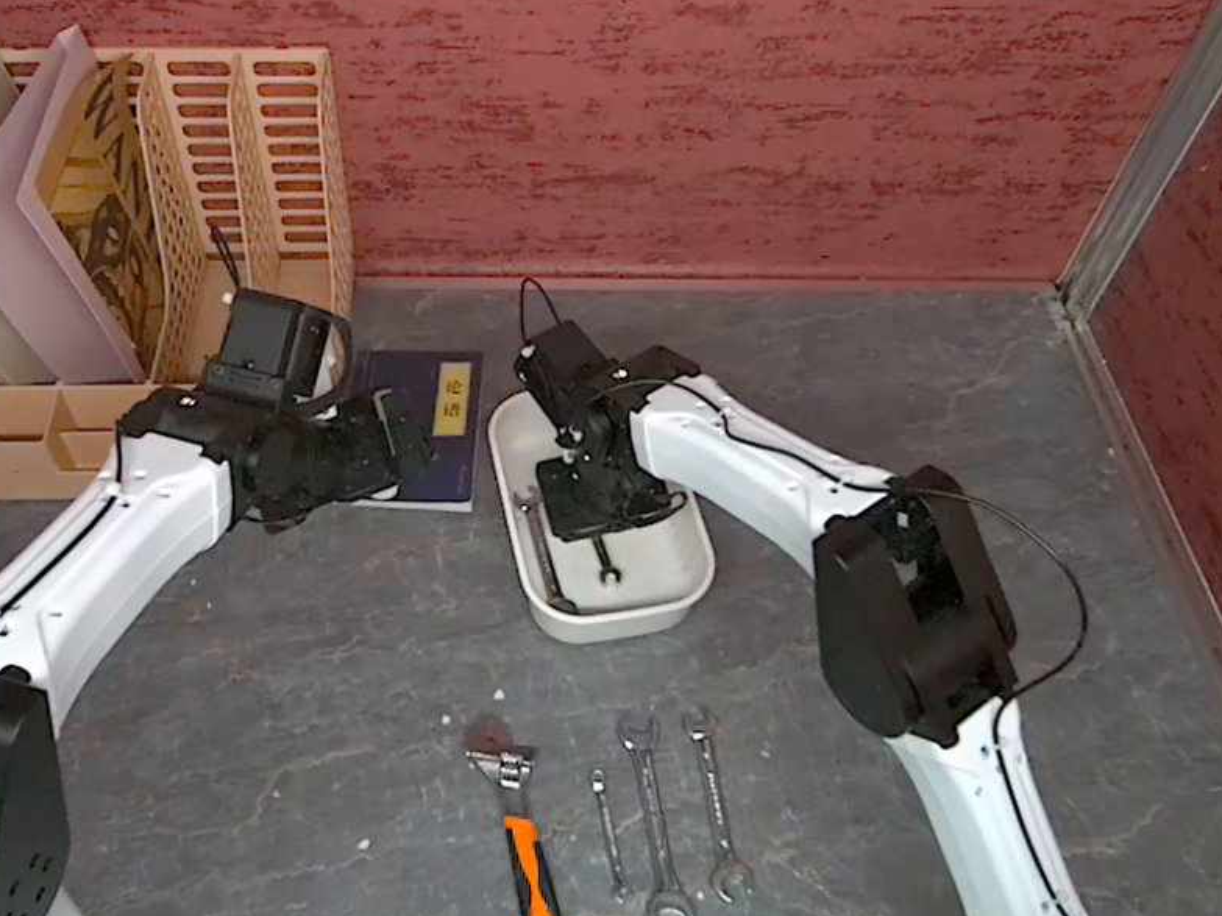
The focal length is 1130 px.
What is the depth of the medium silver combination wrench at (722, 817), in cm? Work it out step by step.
Edge pixels: (707, 727), (737, 907)
Real span ≈ 13.4 cm
Span in pixels = √((737 - 707)² + (907 - 727)²) = 182 px
Distance = focal length · real span / span in pixels = 1130 · 13.4 / 182 = 83.2 cm
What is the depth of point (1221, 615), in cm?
104.1
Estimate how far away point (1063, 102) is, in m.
1.092
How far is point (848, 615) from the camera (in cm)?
60.3
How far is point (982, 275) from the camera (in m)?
1.271
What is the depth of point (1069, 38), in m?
1.039
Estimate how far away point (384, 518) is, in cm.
104.1
